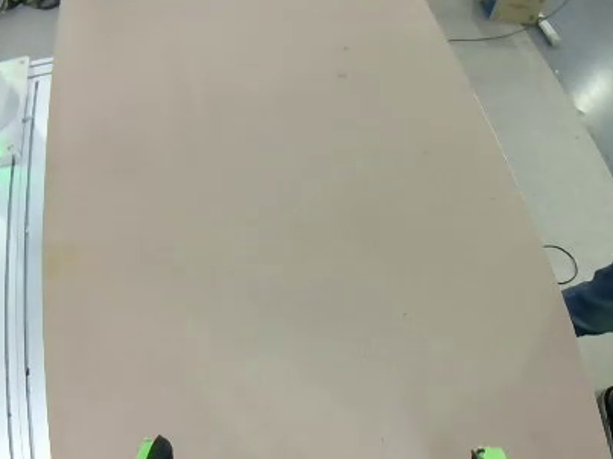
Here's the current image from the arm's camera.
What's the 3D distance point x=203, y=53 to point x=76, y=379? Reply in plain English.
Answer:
roughly 48.4 centimeters
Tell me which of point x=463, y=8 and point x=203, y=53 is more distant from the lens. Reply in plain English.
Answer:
Point x=463, y=8 sits farther back.
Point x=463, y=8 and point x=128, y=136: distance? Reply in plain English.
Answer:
I'd say 214.6 centimeters.
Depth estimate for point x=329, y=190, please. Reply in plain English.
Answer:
About 65.4 centimeters from the camera.
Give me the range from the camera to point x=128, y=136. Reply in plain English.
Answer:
It's 67.3 centimeters away.
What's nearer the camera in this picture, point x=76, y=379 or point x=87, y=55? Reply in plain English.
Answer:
I'd say point x=76, y=379.
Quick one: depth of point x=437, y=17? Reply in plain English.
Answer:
I'd estimate 228.6 centimeters.
